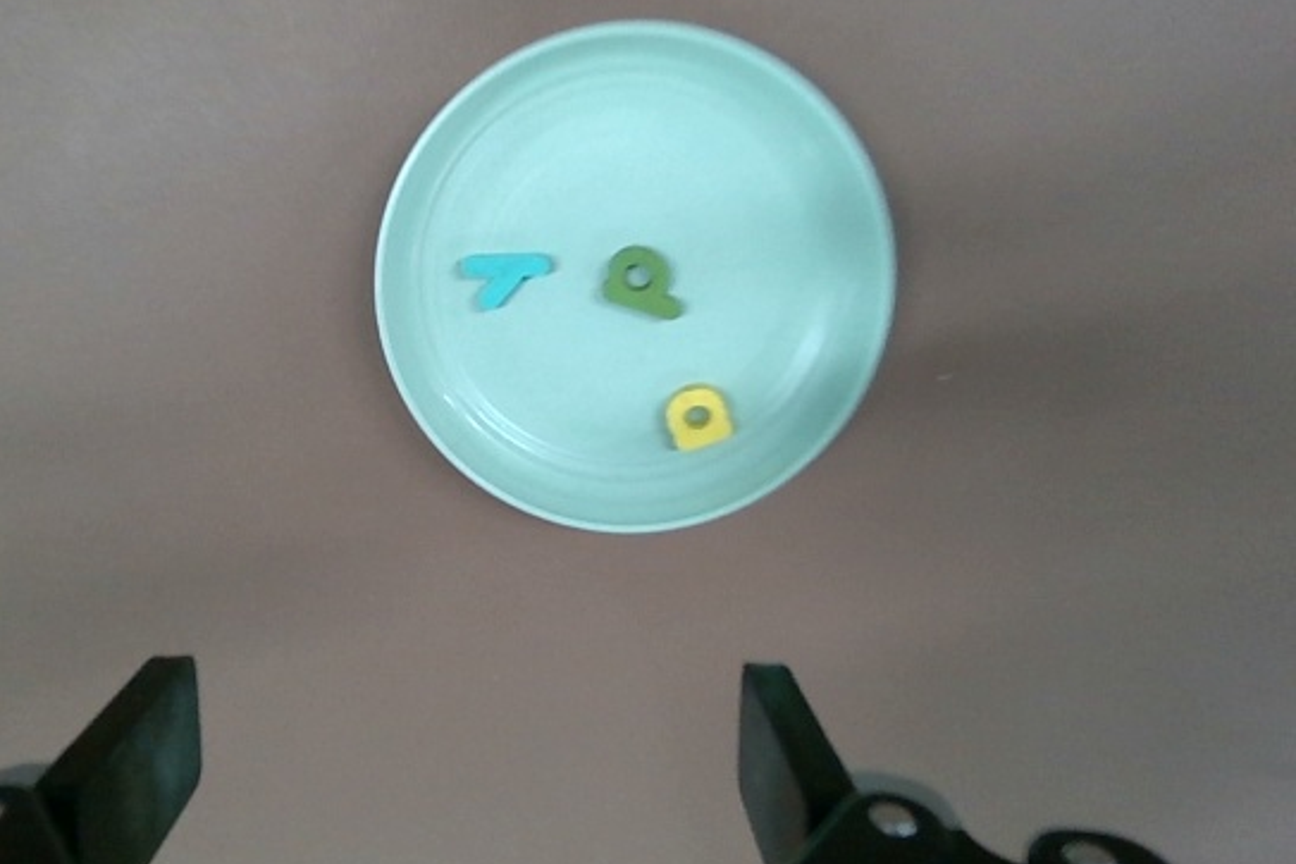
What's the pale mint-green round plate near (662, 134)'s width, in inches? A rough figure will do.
About 8 inches.
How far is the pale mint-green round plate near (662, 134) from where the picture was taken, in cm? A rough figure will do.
It's 36 centimeters away.
